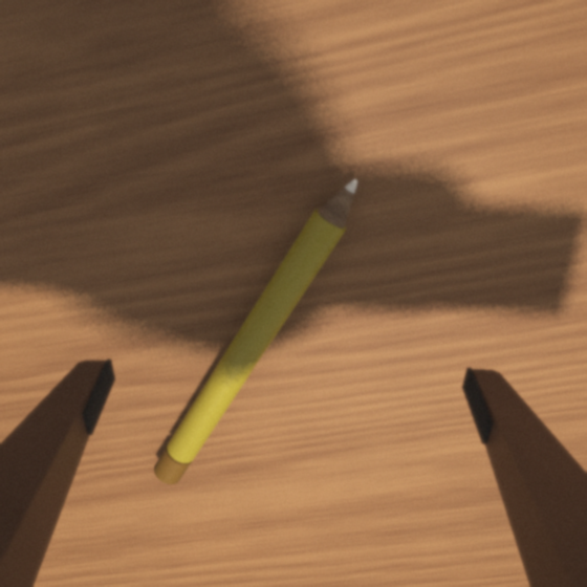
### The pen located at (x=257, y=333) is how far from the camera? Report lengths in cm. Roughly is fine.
15 cm

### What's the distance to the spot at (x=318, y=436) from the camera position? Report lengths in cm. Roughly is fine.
18 cm

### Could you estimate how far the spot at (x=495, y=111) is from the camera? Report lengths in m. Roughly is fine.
0.14 m

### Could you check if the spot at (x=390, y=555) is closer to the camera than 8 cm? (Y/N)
N

